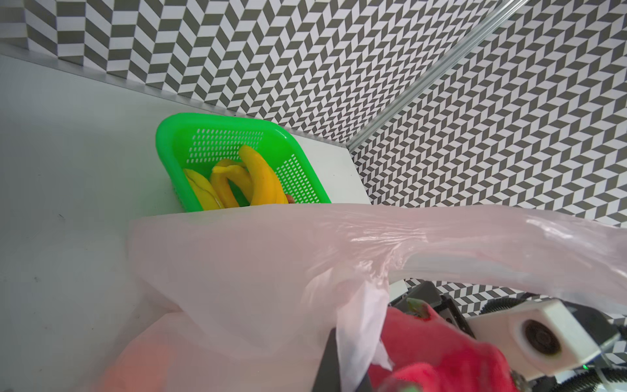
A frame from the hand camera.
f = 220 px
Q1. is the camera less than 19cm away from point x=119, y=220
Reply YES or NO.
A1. NO

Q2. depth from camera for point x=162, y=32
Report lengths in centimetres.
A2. 35.3cm

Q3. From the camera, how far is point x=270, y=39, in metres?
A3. 0.428m

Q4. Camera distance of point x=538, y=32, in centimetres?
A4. 57.2cm

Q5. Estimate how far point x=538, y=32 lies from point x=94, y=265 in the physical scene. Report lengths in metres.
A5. 1.008m

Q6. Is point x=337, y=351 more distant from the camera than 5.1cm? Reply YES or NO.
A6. YES

